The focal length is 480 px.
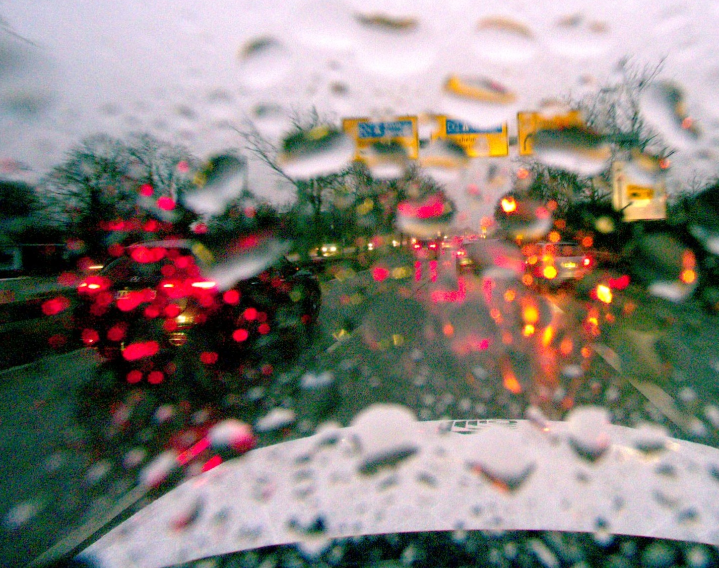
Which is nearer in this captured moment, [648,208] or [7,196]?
[648,208]

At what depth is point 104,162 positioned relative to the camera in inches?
1962

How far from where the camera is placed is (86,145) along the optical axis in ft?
207

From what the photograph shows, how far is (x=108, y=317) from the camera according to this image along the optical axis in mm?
5842

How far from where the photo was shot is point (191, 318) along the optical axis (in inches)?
238

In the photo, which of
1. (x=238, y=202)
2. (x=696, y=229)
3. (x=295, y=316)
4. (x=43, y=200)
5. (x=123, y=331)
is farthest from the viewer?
(x=43, y=200)

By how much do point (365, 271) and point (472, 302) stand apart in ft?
16.4

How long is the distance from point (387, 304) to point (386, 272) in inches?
57.3

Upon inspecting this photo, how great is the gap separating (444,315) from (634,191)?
33.4ft

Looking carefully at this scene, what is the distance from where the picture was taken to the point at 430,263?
70.9ft

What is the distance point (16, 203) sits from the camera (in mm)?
44821

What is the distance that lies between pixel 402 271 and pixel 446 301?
2418 millimetres

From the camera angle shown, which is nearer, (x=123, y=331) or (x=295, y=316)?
(x=123, y=331)

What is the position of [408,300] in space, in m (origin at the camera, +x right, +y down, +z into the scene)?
(2.33, 0.74, 21.88)

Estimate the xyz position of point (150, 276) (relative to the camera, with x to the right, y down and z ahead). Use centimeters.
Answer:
(-216, -11, 589)

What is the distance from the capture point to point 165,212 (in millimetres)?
62621

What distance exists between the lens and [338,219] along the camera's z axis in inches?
872

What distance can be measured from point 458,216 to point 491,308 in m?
4.36

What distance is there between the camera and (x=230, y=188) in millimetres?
22206

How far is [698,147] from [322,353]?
1922cm

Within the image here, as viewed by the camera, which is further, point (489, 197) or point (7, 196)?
point (7, 196)

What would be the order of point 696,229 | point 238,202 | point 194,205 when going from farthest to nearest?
point 194,205 > point 238,202 > point 696,229

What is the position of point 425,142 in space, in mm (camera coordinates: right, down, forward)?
(2998, -6218, 20937)
